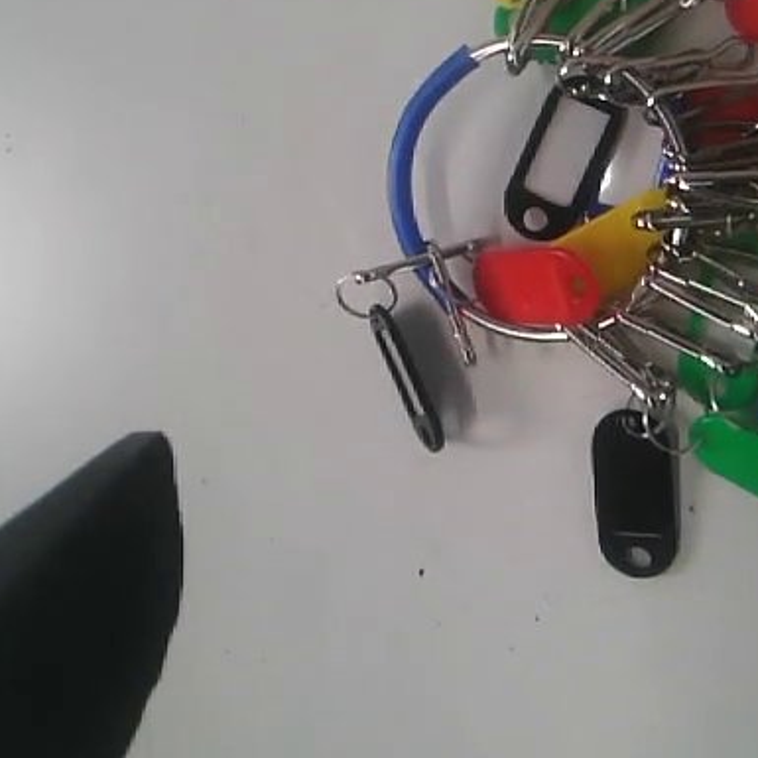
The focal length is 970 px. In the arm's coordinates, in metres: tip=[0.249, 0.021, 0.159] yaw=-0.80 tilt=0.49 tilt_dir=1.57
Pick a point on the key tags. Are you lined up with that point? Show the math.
Key tags: at (709, 249)
Where the gripper would land: (671, 351)
Error right in the picture: about 0.010 m
Error up in the picture: about 0.027 m
Picture right, in the arm's axes = (cos(yaw), sin(yaw)) = (cos(-0.80), sin(-0.80)) = (0.697, -0.717)
Picture up, in the arm's axes = (-sin(yaw), cos(yaw)) = (0.717, 0.697)
Move = error right * picture right + error up * picture up = 0.010 * (0.697, -0.717) + 0.027 * (0.717, 0.697) = (0.026, 0.012) m
Goal = tip + move = (0.249, 0.021) + (0.026, 0.012) = (0.275, 0.033) m
Distance to move = sqrt(0.026^2 + 0.012^2) = 0.029 m
Lined up (within 0.02 m)? 0.029 >= 0.02, so no
